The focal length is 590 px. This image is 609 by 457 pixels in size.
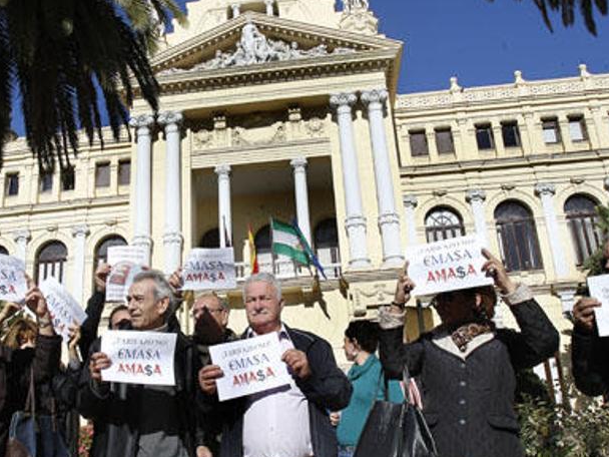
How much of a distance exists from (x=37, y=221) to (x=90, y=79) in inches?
722

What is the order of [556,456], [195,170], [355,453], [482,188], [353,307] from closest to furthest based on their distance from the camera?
[355,453] < [556,456] < [353,307] < [195,170] < [482,188]

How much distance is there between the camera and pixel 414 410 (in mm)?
3214

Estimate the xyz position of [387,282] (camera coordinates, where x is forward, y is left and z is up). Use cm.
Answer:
(1805, -245, -160)

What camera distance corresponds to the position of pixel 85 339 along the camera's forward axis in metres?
4.09

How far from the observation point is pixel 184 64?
21.4m

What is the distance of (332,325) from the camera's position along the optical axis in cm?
1856

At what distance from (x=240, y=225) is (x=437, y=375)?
20.7m

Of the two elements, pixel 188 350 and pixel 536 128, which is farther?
pixel 536 128

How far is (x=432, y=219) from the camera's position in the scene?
25.2 m

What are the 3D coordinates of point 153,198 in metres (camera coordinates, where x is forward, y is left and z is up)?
(20.15, 5.20, 1.02)

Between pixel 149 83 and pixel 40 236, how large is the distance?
687 inches

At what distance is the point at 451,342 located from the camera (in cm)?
342

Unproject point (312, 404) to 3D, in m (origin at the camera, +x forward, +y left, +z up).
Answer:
(3.48, -0.04, -1.03)

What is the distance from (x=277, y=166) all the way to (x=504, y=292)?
18485 mm

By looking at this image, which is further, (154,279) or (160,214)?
(160,214)

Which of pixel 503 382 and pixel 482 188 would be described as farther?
pixel 482 188

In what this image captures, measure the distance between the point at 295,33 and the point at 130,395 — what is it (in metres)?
19.5

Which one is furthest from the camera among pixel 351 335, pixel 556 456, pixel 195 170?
pixel 195 170

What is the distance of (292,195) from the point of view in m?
24.1

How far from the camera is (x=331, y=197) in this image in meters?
24.0

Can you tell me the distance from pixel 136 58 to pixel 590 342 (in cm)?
904

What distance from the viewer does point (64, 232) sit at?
84.0 feet
